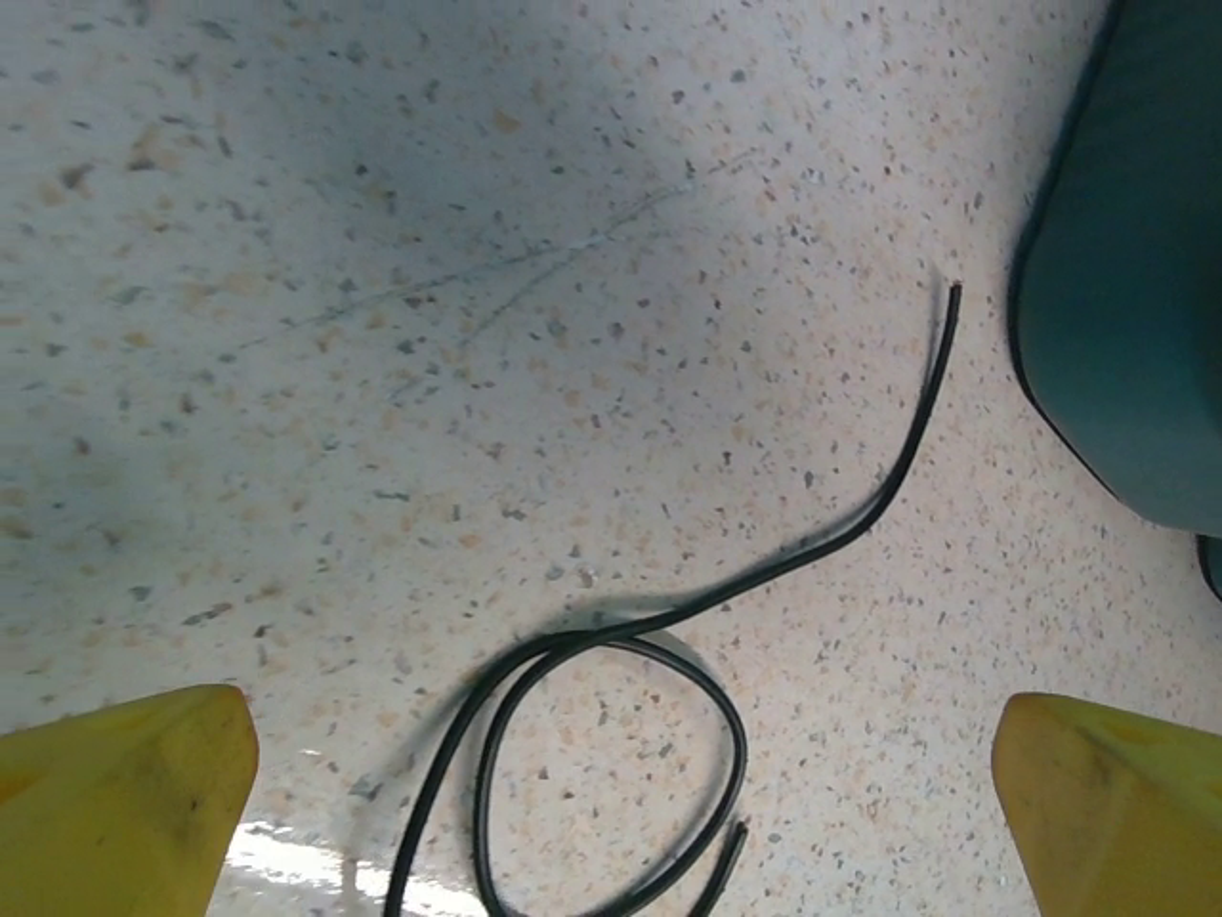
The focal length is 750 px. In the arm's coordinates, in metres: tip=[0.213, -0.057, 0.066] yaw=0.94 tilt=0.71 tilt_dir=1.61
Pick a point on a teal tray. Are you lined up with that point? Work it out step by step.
Teal tray: pixel (1127, 325)
Where the gripper would land if lowered vertically: (454, 625)
Offset right in the picture ≈ 0.169 m
Offset up in the picture ≈ 0.063 m
Picture right, in the arm's axes = (cos(yaw), sin(yaw)) = (cos(0.94), sin(0.94)) = (0.590, 0.808)
Picture up, in the arm's axes = (-sin(yaw), cos(yaw)) = (-0.808, 0.590)
Move = offset right · picture right + offset up · picture up = 0.169 · (0.590, 0.808) + 0.063 · (-0.808, 0.590) = (0.049, 0.174) m
Goal = tip + move = (0.213, -0.057) + (0.049, 0.174) = (0.262, 0.117) m
Length of the move = √(0.049² + 0.174²) = 0.181 m
Lined up (within 0.02 m)? 0.181 ≥ 0.02, so no
